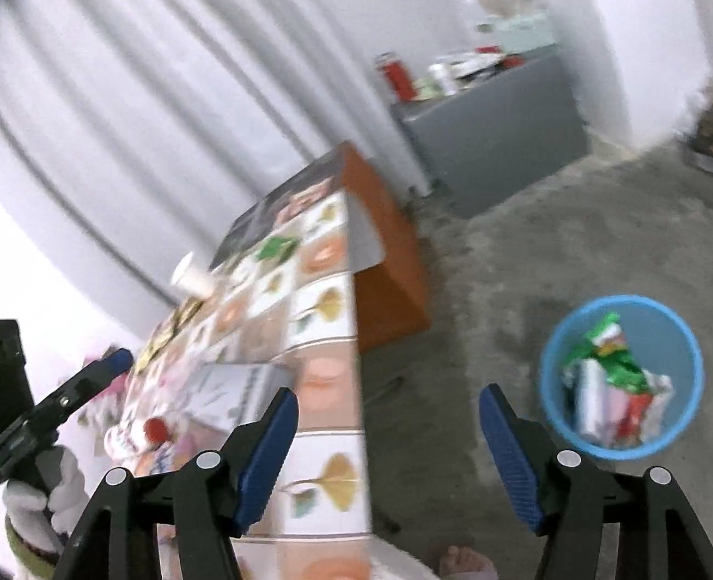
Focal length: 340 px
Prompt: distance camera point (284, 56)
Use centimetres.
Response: 85.7 centimetres

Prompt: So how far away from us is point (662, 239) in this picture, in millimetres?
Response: 560 millimetres

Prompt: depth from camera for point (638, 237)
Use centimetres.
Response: 61.1 centimetres

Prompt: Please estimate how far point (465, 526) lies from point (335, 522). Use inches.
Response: 17.4 inches

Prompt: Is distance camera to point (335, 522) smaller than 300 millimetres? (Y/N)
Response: Y

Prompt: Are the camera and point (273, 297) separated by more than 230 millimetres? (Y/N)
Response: Y

